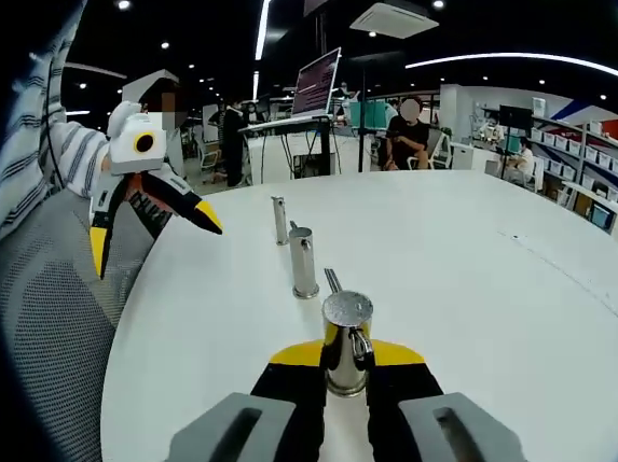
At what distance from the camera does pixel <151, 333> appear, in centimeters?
About 16.4 centimeters
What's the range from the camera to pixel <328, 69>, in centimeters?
About 60.1 centimeters
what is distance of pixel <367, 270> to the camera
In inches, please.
About 9.3 inches
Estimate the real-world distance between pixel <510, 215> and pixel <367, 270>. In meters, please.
About 0.402 meters
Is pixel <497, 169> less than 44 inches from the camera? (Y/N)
N
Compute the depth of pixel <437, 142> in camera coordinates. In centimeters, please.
About 219.6 centimeters
